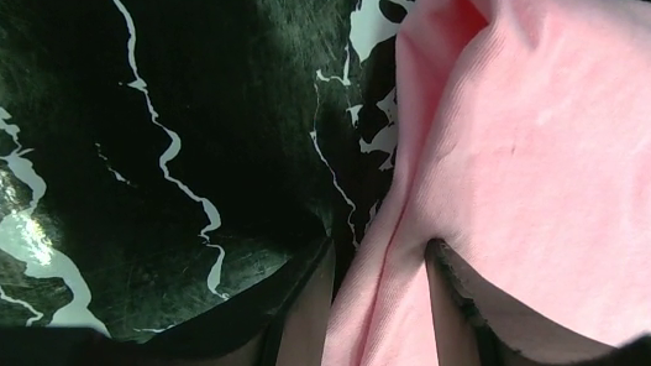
the pink cloth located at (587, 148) L-R distance from jaws: 7.5 cm to the right.
the pink cloth forward distance from tips along the approach axis: 4.0 cm.
